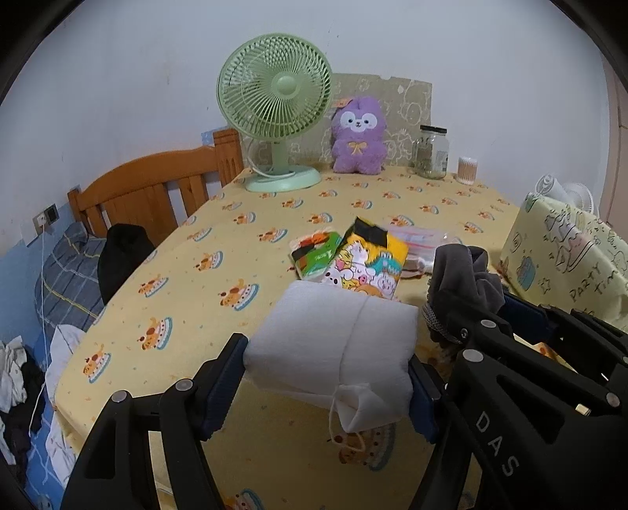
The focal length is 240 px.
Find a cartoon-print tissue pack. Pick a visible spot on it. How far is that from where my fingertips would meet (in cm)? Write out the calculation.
Where the fingertips would meet: at (316, 337), depth ≈ 13.1 cm
Cartoon-print tissue pack: at (367, 264), depth ≈ 16.5 cm
Ahead = object depth − fingertip depth = 16.5 − 13.1 = 3.4 cm
Right of the fingertips ≈ 3.5 cm
Down from the fingertips ≈ -4.1 cm
Distance = √(ahead² + right² + down²) = √(3.4² + 3.5² + (-4.1)²) = 6.4 cm
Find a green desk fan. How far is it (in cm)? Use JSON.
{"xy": [273, 87], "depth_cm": 30.8}
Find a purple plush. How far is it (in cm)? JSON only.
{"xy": [358, 124], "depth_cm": 50.8}
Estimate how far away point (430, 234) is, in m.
0.226
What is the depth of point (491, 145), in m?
0.552
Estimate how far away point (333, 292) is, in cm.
13.5
